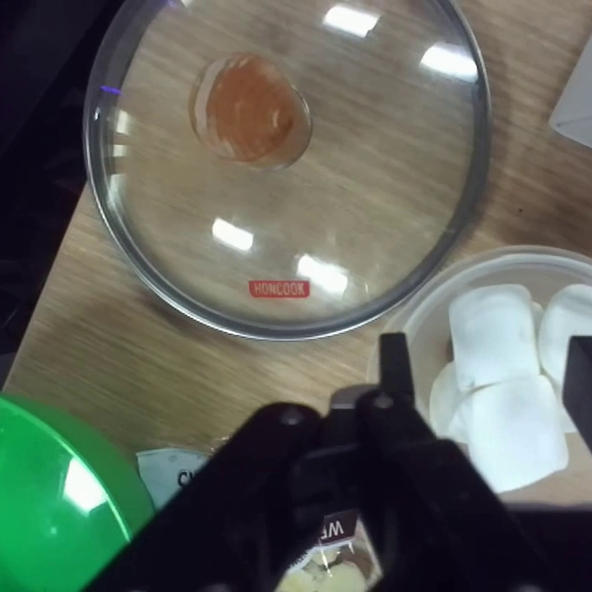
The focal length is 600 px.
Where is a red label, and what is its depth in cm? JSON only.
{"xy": [264, 289], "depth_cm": 24.3}
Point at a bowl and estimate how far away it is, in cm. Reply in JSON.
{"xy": [5, 504], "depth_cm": 27.8}
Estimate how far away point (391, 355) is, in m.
0.15
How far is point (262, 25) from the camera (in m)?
0.25
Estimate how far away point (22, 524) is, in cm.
27.9
